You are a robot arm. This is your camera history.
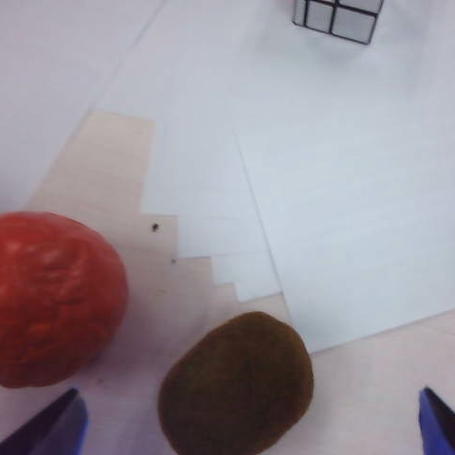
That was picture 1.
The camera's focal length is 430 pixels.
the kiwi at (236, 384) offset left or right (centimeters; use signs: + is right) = -1.4
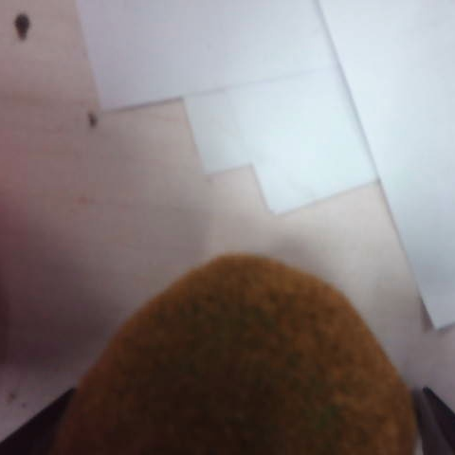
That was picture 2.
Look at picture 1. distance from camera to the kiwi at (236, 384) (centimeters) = 17.7
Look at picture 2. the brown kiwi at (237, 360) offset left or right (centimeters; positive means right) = -0.3
